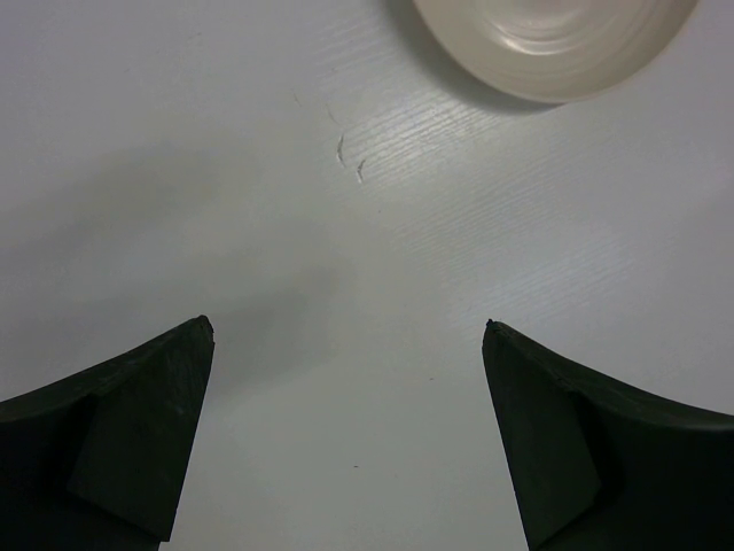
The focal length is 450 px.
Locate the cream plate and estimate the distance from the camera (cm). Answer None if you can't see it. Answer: [551, 39], 27 centimeters
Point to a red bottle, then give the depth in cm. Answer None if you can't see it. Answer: None
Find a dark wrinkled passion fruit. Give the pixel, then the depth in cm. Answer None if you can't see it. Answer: None
